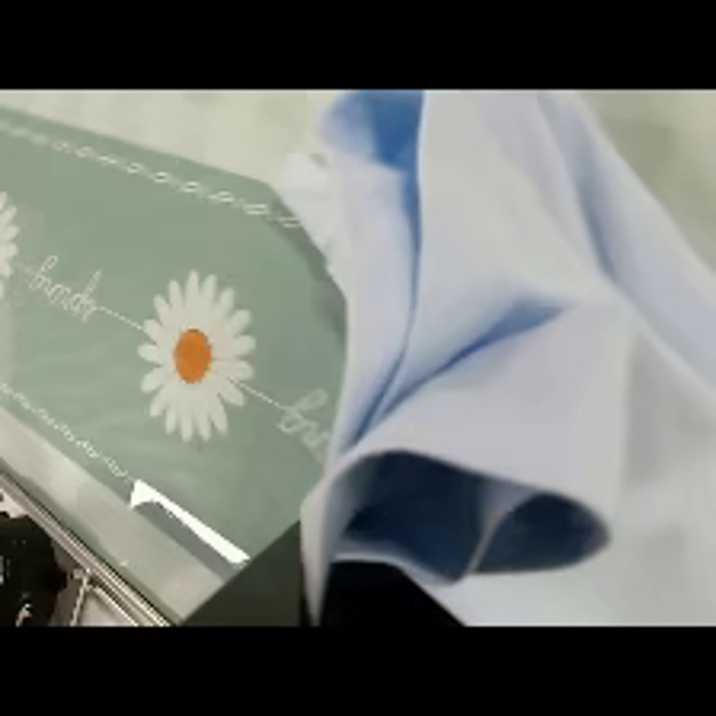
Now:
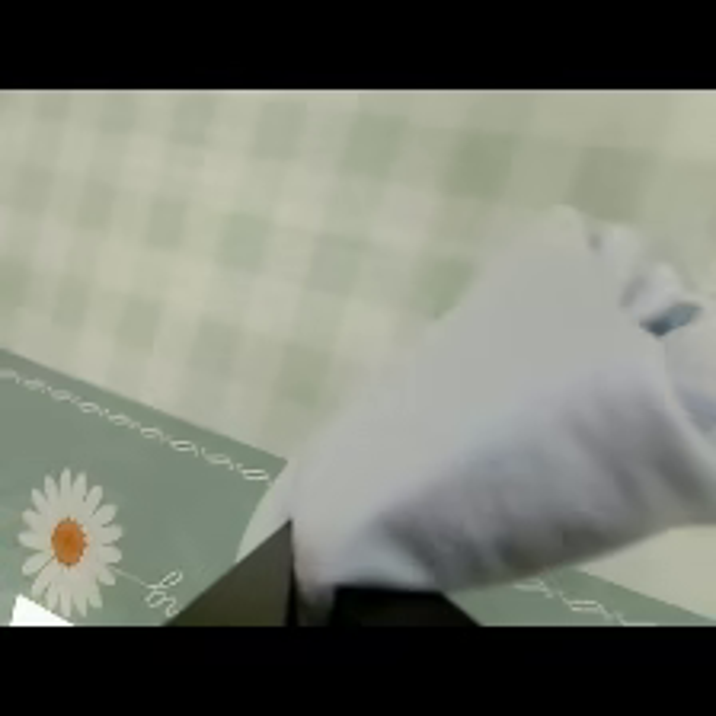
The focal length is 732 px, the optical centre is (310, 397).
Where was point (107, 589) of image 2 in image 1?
[234, 410]
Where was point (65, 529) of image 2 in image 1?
[188, 341]
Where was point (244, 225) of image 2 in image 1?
out of view
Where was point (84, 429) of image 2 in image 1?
[218, 224]
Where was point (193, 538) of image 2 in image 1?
[338, 347]
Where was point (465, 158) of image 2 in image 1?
out of view
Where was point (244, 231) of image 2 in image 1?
out of view
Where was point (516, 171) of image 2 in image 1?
out of view
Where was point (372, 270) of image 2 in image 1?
out of view
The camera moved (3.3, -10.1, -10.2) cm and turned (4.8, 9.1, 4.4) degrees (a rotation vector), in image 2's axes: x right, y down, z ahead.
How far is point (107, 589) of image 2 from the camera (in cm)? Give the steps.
Match in image 1: (234, 410)
Lens distortion: small
Without the rotation = (234, 410) rotated by (-4.8, -9.1, -4.4) degrees = (116, 484)
Disparity in y = 484 - 589 = -105 px
Pixels from centre = 484 - 397 = 87 px
Depth = (focal length · move down - pixels from centre · move ahead) / disparity = (732 · (-10.1) - 87 · (-10.2)) / (-105) = (-7393.2 - (-887.4)) / (-105) = -6505.8 / (-105) = 62.0 cm
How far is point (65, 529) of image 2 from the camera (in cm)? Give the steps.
Match in image 1: (188, 341)
Lens distortion: small
Without the rotation = (188, 341) rotated by (-4.8, -9.1, -4.4) degrees = (63, 416)
Disparity in y = 416 - 529 = -113 px
Pixels from centre = 416 - 397 = 19 px
Depth = (focal length · move down - pixels from centre · move ahead) / disparity = (732 · (-10.1) - 19 · (-10.2)) / (-113) = (-7393.2 - (-193.8)) / (-113) = -7199.4 / (-113) = 63.7 cm
